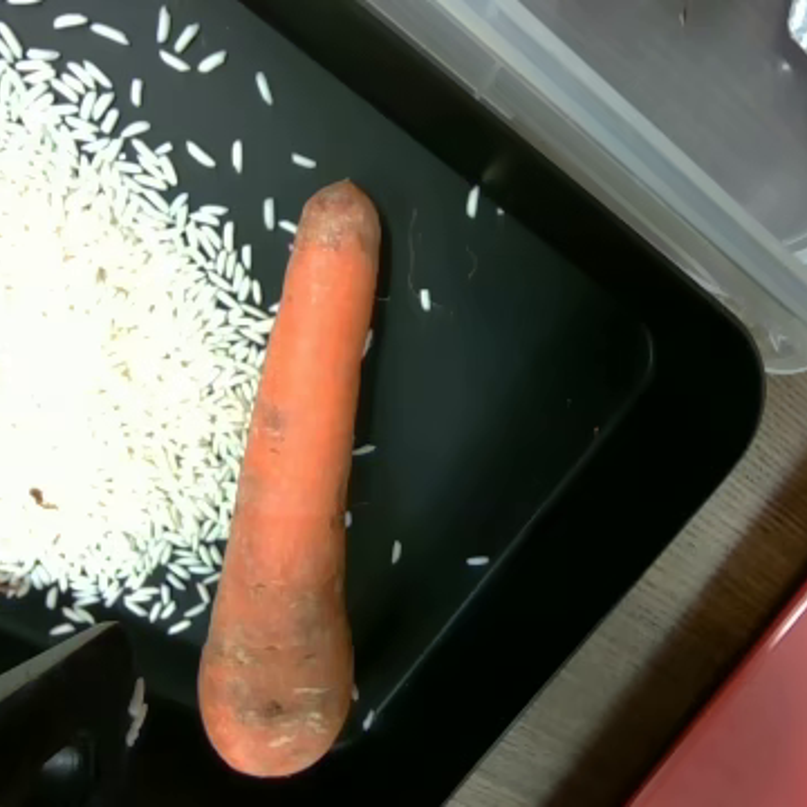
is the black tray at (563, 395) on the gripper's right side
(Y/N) Y
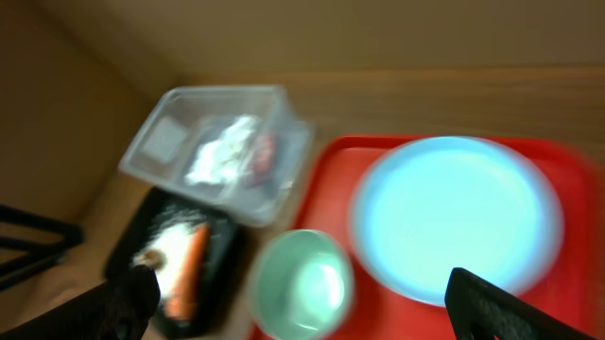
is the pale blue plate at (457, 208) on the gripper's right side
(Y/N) Y
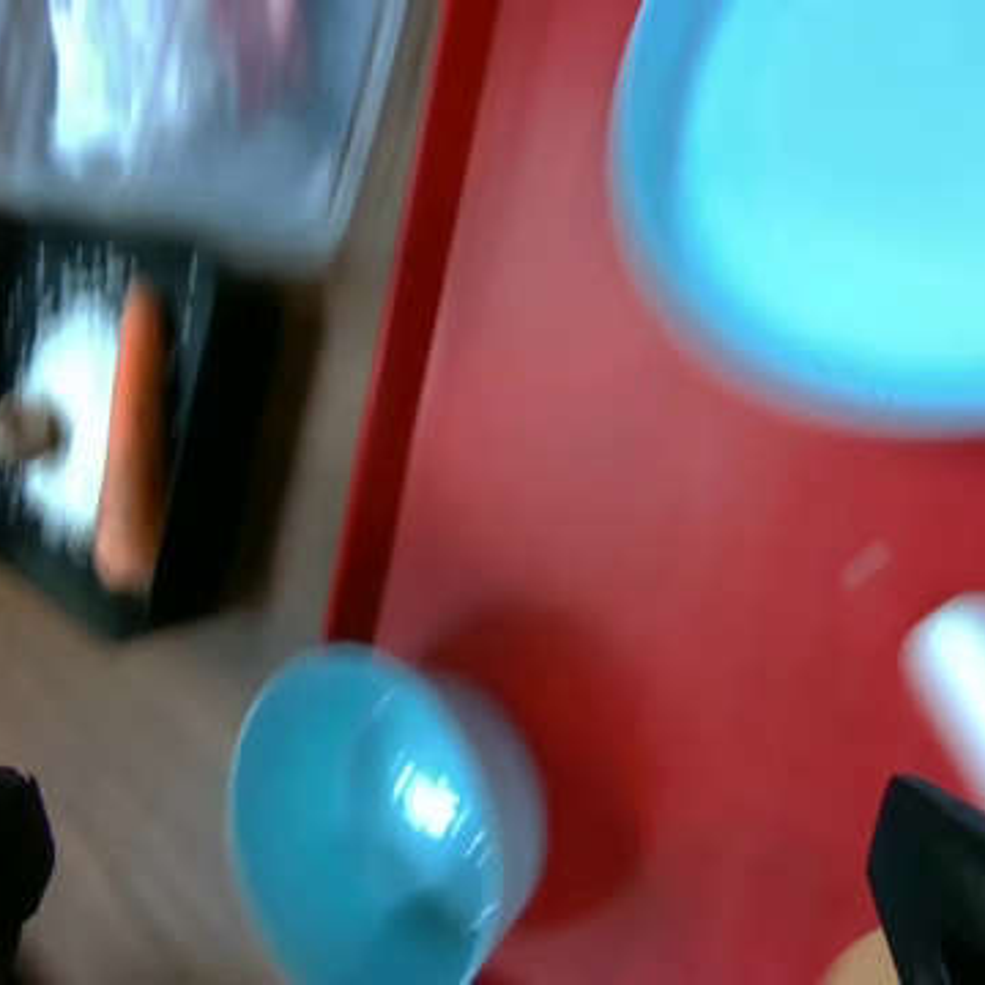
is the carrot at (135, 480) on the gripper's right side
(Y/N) N
